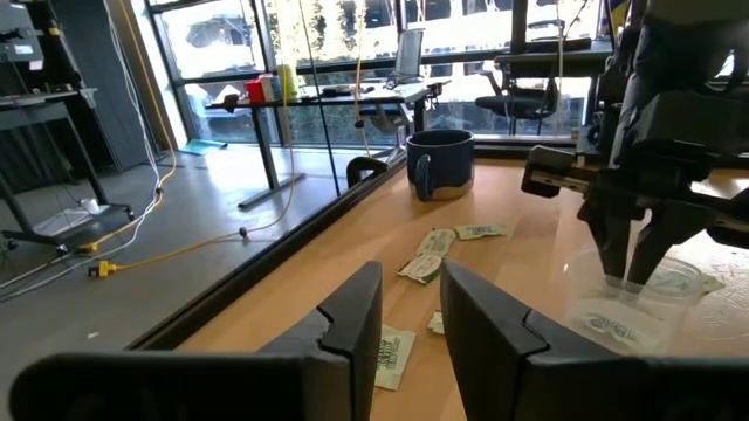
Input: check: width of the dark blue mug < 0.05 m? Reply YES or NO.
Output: NO
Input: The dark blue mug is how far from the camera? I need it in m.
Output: 0.546 m
